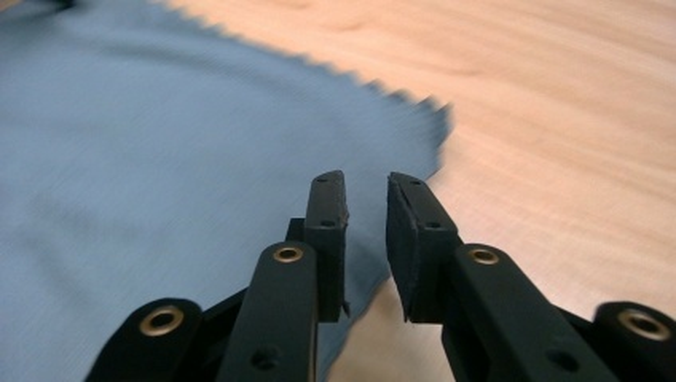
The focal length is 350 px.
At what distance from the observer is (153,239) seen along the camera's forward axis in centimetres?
12.5

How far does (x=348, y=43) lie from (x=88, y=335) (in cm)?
16.0

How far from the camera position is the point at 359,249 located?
0.106m

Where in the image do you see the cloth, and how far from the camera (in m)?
(158,159), 0.141 m

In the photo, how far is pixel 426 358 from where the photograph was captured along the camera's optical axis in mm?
106

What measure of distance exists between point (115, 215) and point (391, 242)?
10.4cm

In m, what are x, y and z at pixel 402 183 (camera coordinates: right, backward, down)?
(0.017, -0.093, -0.002)

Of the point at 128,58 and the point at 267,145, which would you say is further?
the point at 128,58

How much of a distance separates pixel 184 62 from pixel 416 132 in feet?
0.383

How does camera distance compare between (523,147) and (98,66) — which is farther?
(98,66)

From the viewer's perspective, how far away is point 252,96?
6.19 inches

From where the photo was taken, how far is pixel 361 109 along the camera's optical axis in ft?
0.503

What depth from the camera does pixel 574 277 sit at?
11.8cm

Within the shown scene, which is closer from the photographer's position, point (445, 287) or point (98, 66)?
point (445, 287)

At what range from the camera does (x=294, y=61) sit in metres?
0.168

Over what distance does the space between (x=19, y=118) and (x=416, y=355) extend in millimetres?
190

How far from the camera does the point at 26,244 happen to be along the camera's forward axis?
0.125 meters

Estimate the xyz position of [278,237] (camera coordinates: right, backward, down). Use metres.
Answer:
(-0.021, -0.124, 0.017)
